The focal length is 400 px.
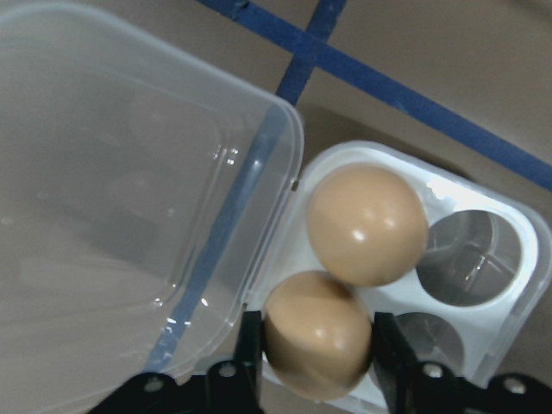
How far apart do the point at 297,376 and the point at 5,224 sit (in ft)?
0.482

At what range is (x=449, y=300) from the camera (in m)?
0.164

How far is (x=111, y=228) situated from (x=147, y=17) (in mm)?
93

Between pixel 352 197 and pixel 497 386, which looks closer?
pixel 497 386

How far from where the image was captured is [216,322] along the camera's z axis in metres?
0.195

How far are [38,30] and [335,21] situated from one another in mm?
124

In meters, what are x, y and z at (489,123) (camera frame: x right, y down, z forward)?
(0.092, -0.037, 0.174)

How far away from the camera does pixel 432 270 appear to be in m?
0.175

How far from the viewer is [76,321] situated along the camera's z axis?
0.194 meters

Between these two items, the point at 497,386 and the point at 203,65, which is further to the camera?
the point at 203,65

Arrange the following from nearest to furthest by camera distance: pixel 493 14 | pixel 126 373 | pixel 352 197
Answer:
pixel 352 197, pixel 493 14, pixel 126 373

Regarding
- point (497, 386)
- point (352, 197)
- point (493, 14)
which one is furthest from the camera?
point (493, 14)

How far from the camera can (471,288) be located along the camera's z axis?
17.0cm

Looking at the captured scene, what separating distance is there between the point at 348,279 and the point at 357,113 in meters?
0.076

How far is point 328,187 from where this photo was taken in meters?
0.137

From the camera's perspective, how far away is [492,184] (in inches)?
7.08

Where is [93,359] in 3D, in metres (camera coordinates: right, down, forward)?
(-0.094, 0.076, 0.200)

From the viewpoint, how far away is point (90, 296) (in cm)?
19.0

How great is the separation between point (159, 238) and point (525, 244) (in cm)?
15.4

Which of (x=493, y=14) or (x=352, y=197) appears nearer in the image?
(x=352, y=197)

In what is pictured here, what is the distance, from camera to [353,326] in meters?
0.139

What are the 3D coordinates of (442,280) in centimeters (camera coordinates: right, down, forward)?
(7.0, 3.2, 17.3)

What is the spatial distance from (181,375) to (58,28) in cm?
16.9
